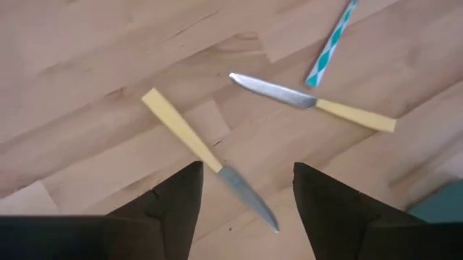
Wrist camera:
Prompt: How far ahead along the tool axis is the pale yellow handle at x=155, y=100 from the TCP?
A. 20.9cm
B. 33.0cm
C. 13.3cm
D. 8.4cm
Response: C. 13.3cm

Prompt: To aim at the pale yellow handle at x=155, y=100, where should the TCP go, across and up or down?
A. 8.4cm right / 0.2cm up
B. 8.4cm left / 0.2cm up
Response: B. 8.4cm left / 0.2cm up

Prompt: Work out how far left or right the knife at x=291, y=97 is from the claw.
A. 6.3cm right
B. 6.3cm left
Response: A. 6.3cm right

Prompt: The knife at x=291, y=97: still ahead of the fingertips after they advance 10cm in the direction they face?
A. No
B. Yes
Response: B. Yes

